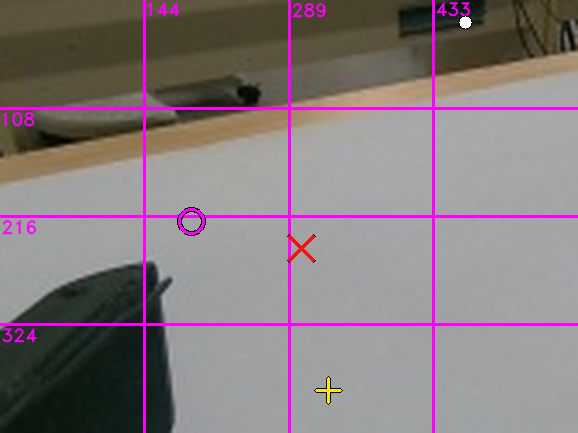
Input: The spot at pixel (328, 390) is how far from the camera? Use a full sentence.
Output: The spot at pixel (328, 390) lies at roughly 250 mm from the camera.
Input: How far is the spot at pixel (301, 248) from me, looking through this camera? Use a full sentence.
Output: The estimated depth of the spot at pixel (301, 248) from the camera is 335 mm.
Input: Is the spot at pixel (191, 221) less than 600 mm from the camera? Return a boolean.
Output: True
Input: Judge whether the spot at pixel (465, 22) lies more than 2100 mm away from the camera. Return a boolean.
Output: False
